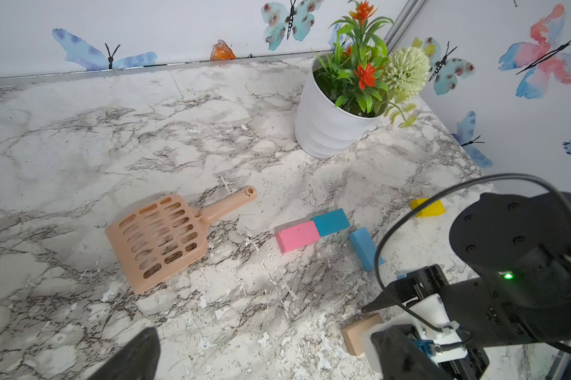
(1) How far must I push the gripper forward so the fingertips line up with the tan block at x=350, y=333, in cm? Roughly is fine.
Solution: ~14 cm
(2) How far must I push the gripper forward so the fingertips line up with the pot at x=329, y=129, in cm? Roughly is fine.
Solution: ~30 cm
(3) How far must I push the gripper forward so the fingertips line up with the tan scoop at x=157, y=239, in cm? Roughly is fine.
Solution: ~17 cm
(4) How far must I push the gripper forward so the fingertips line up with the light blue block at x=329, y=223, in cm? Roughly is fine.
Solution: ~25 cm
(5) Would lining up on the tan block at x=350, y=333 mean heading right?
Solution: yes
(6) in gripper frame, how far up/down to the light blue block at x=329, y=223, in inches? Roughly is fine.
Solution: down 4 in
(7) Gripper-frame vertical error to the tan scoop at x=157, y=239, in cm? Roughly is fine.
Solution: down 7 cm
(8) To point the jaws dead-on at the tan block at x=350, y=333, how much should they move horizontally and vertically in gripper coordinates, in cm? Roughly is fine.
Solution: right 11 cm and down 19 cm
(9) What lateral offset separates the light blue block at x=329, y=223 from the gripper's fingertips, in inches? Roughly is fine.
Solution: right 4 in
